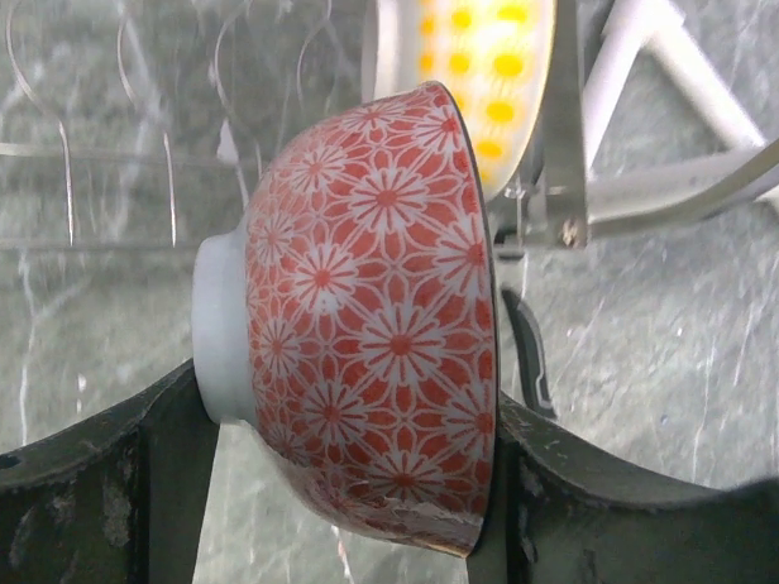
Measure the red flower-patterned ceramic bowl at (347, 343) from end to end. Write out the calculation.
True size ≈ 8.4 cm
Edge pixels: (335, 117), (353, 530)
Size in pixels = √((353 − 335)² + (530 − 117)²) = 413 px
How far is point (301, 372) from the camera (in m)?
0.096
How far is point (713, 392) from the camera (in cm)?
48.7
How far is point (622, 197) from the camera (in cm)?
31.2
